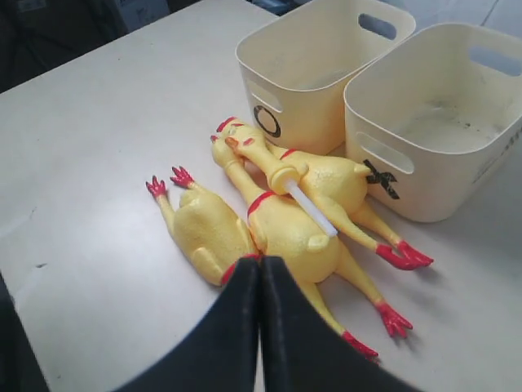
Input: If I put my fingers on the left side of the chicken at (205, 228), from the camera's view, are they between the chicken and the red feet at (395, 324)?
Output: no
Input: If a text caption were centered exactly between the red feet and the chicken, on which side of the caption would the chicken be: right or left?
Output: left
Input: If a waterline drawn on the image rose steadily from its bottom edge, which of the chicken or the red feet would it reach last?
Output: the chicken
